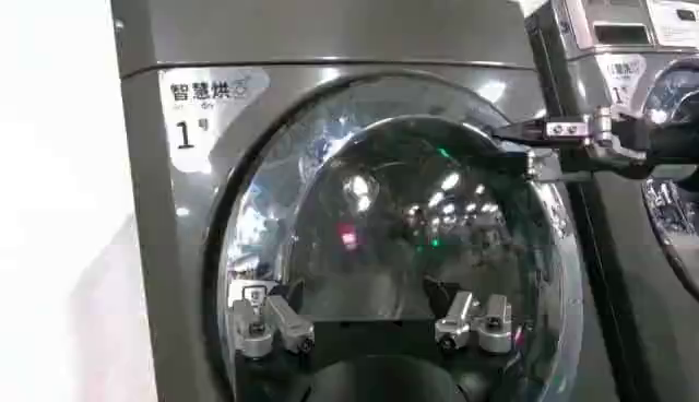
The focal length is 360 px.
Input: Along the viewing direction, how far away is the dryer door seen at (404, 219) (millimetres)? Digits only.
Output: 486
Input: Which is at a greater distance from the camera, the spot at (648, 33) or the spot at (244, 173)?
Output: spot at (648, 33)
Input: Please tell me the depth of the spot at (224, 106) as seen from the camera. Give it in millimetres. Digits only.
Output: 433
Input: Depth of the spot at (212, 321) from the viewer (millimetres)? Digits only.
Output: 395
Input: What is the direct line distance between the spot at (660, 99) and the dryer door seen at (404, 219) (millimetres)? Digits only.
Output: 643
